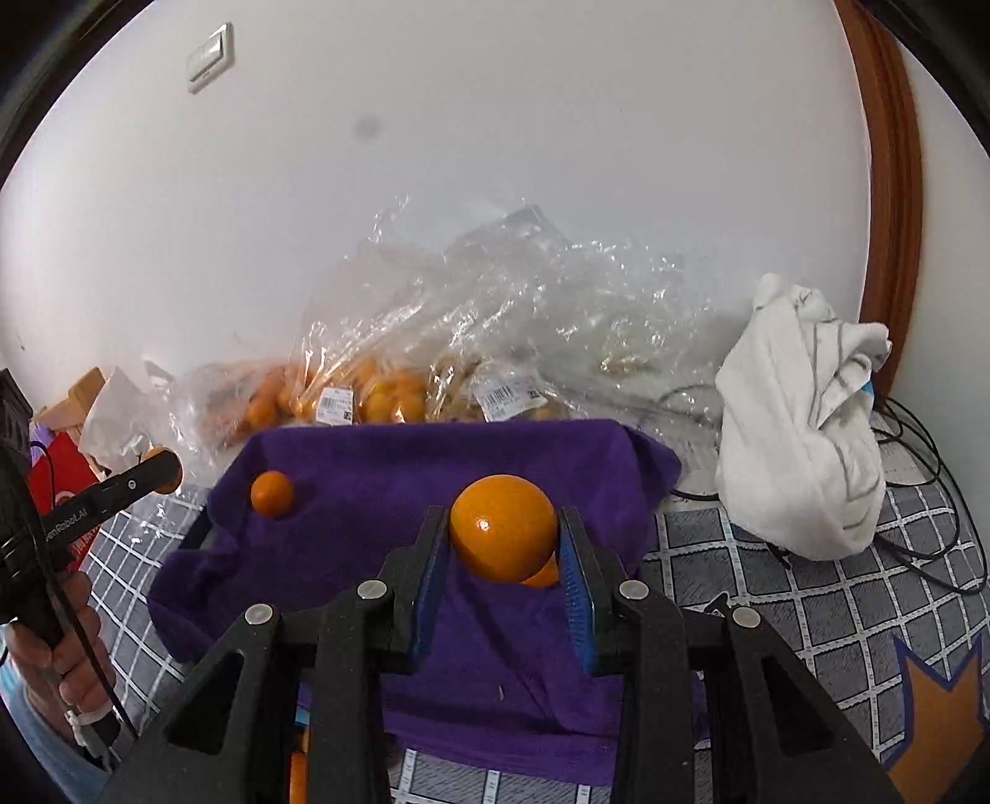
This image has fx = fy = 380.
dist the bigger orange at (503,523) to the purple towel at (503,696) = 4.6 inches
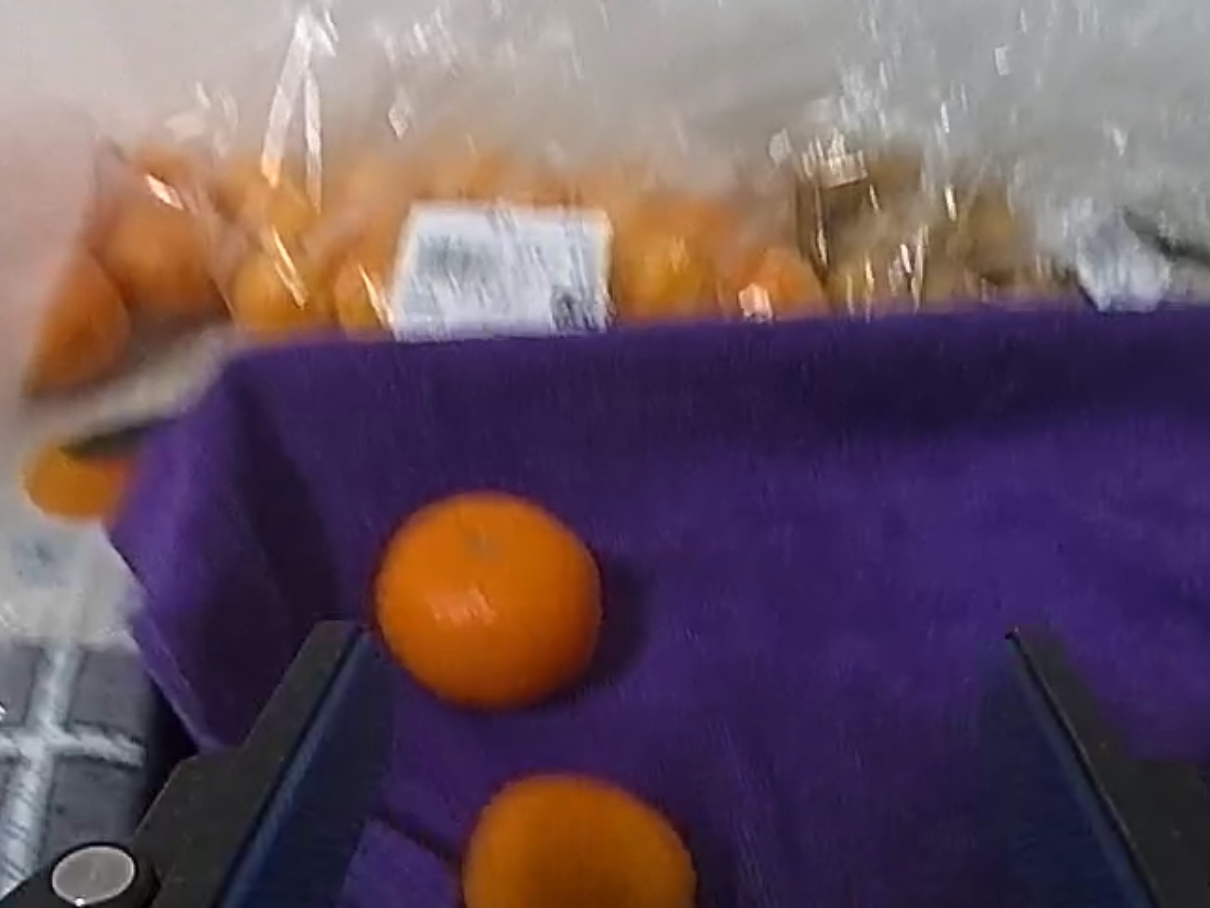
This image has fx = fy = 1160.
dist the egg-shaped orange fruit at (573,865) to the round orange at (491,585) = 2.3 inches
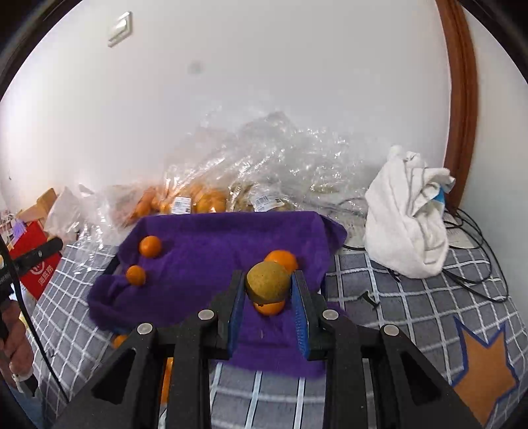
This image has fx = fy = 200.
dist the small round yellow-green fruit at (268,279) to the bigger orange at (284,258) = 4.9 inches
